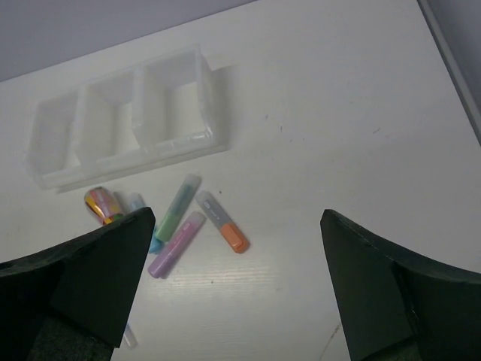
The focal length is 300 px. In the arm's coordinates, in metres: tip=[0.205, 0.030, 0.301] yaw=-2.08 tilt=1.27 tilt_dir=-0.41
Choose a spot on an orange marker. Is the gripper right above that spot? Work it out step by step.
Orange marker: pixel (224, 228)
Going straight down, the gripper lands at: (305, 269)
Gap right in the image ≈ -0.115 m
Gap up in the image ≈ 0.060 m
Image right, in the arm's axes = (cos(yaw), sin(yaw)) = (cos(-2.08), sin(-2.08)) = (-0.487, -0.873)
Image up, in the arm's axes = (-sin(yaw), cos(yaw)) = (0.873, -0.487)
Move = gap right × image right + gap up × image up = -0.115 × (-0.487, -0.873) + 0.060 × (0.873, -0.487) = (0.108, 0.071) m
Target = tip + move = (0.205, 0.030) + (0.108, 0.071) = (0.313, 0.101) m
Distance to move = √(0.108² + 0.071²) = 0.129 m
Lined up (within 0.02 m)? 0.129 ≥ 0.02, so no
